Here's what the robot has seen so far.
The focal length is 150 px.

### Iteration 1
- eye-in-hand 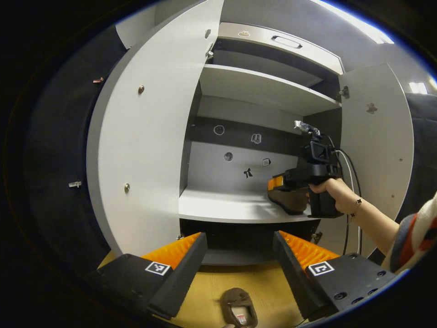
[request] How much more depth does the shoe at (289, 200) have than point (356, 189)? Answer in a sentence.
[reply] Along the optical axis, the shoe at (289, 200) is offset behind point (356, 189) by 13.8 centimeters.
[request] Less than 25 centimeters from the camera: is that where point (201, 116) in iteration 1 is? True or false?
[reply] false

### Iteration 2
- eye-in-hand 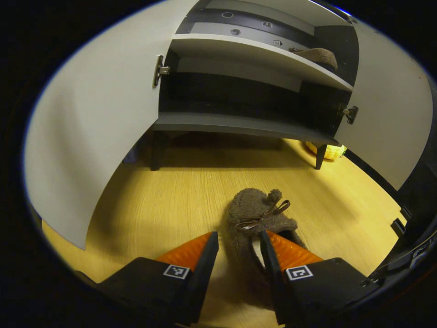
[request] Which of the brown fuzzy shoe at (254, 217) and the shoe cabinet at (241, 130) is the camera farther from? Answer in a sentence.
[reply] Of the pair the brown fuzzy shoe at (254, 217) and the shoe cabinet at (241, 130), the one farther out is the shoe cabinet.
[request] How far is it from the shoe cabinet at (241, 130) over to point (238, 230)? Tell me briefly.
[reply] Straight-line distance, the shoe cabinet at (241, 130) to point (238, 230): 19.7 centimeters.
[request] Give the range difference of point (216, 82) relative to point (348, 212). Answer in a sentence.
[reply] The difference in camera distance, point (216, 82) minus point (348, 212), is 22.2 centimeters.
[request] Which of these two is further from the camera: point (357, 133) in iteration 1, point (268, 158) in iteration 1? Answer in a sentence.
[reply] Of the pair point (357, 133) in iteration 1 and point (268, 158) in iteration 1, the one farther out is point (268, 158) in iteration 1.
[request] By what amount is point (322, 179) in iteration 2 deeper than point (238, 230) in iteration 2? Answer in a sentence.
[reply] Along the optical axis, point (322, 179) in iteration 2 is offset behind point (238, 230) in iteration 2 by 17.8 centimeters.
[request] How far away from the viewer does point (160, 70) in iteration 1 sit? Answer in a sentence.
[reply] The distance from the camera to point (160, 70) in iteration 1 is 12.0 centimeters.
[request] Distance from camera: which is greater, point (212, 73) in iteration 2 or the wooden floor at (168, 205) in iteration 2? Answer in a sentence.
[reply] Of point (212, 73) in iteration 2 and the wooden floor at (168, 205) in iteration 2, the one farther from the camera is point (212, 73) in iteration 2.
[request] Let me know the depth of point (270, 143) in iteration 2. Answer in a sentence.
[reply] The z-distance from the camera to point (270, 143) in iteration 2 is 50.2 centimeters.
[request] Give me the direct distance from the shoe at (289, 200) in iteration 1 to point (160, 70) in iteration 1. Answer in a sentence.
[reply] distance from the shoe at (289, 200) in iteration 1 to point (160, 70) in iteration 1 is roughly 46.0 centimeters
